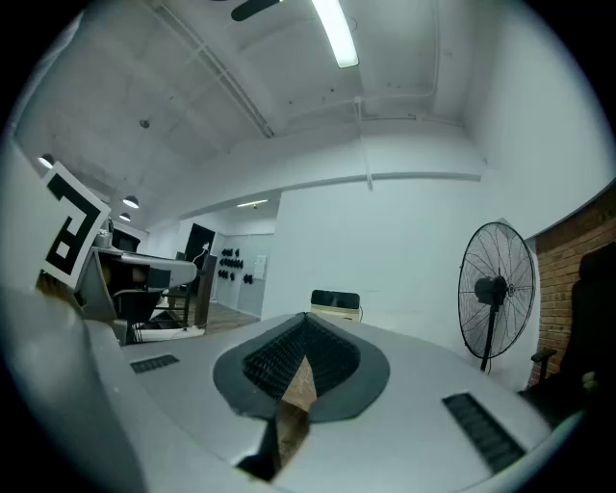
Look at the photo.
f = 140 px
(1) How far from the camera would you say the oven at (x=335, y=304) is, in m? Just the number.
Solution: 0.68
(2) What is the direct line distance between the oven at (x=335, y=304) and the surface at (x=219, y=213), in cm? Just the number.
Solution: 481
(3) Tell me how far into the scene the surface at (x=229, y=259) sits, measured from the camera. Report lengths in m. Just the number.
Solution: 4.19
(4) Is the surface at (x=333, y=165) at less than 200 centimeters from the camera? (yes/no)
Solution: Yes
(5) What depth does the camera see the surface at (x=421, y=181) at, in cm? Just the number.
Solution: 113
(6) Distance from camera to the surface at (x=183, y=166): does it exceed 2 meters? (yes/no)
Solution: Yes
